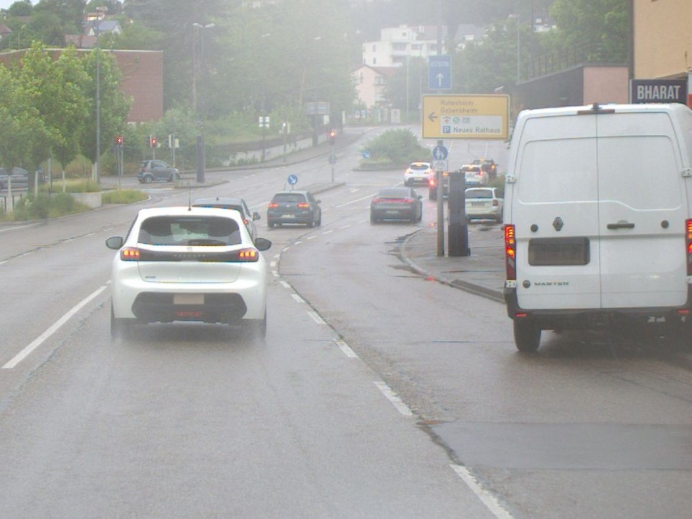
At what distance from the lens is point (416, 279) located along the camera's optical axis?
5942 cm

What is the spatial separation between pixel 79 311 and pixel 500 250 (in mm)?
7788

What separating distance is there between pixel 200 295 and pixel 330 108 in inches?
1428

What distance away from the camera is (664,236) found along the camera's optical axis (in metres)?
22.3

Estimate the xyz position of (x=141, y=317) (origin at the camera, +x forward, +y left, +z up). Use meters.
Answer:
(23.33, 2.12, -0.60)

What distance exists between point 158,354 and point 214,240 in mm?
2575

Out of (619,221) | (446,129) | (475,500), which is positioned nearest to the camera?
(475,500)

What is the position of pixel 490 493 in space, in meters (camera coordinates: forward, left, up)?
(11.71, -0.75, -1.20)

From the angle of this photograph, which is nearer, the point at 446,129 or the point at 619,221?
the point at 619,221

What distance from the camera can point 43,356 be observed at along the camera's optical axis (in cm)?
2107

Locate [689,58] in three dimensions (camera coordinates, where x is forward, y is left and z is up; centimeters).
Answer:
(3996, -602, 351)

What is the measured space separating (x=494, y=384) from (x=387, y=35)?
41133 millimetres

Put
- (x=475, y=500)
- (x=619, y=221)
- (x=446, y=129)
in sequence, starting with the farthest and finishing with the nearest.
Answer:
1. (x=446, y=129)
2. (x=619, y=221)
3. (x=475, y=500)

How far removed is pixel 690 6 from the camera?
3972 centimetres

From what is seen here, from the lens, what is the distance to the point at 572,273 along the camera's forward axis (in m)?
22.4

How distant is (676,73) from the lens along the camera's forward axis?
4076 centimetres

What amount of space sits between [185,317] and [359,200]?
35.4 meters

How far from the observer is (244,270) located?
23.5 metres

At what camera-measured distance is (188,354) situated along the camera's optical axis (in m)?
21.4

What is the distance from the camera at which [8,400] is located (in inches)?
654

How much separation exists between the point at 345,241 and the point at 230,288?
36021 millimetres

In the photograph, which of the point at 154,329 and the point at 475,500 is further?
the point at 154,329

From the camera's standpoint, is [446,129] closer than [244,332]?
No
